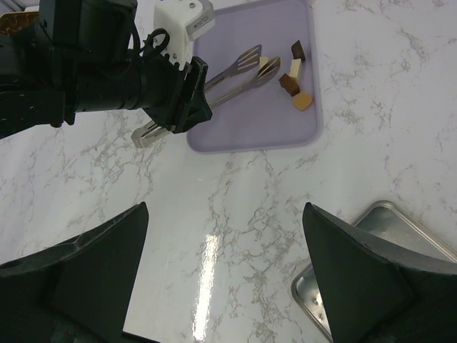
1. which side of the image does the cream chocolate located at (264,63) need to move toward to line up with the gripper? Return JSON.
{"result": "left"}
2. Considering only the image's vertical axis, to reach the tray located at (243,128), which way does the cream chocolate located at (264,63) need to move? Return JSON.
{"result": "down"}
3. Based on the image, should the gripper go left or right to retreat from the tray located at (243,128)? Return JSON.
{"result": "left"}
